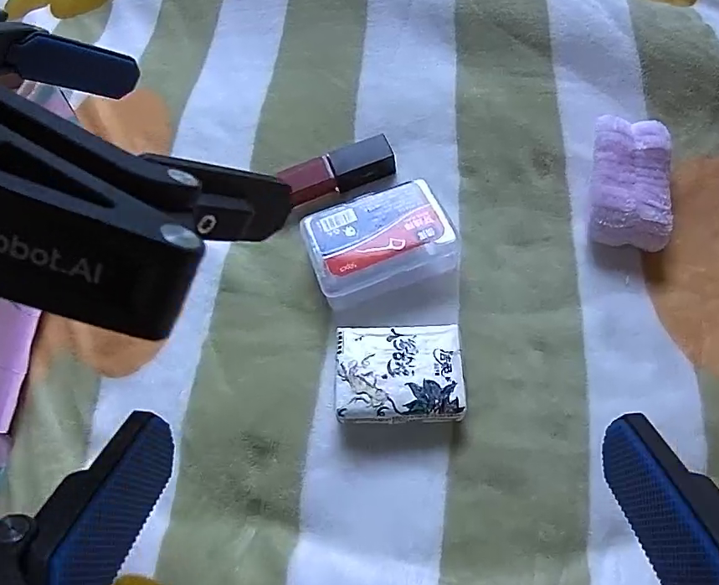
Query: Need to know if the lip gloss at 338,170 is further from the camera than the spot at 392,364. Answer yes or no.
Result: yes
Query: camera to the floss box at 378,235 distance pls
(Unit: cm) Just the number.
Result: 27.5
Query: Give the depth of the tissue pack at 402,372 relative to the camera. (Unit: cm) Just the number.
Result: 24.4
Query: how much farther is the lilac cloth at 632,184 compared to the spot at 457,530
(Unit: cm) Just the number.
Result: 3.6
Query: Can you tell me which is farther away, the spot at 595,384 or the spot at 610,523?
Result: spot at 595,384
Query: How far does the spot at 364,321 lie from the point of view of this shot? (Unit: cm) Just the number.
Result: 28.1
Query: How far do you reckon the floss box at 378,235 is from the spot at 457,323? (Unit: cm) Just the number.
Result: 6.4
